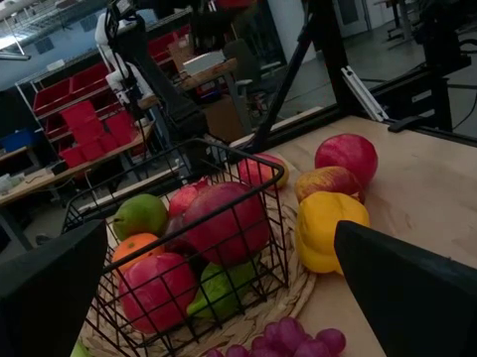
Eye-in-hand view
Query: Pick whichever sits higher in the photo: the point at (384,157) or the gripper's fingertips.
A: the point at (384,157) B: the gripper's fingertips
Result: A
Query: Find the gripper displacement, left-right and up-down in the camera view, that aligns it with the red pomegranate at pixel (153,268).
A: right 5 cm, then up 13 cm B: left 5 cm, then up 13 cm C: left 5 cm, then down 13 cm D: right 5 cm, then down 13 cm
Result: C
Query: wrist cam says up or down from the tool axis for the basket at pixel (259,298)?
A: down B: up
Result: A
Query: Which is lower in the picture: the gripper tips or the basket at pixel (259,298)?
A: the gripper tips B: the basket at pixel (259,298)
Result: B
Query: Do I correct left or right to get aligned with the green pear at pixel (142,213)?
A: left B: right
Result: A
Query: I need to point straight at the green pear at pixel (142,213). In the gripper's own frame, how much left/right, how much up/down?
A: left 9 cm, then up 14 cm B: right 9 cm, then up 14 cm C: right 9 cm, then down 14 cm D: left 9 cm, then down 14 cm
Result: D
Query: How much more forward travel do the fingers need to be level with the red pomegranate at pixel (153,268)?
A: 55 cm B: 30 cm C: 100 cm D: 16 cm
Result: D
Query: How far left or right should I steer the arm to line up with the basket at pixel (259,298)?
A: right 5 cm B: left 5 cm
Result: A
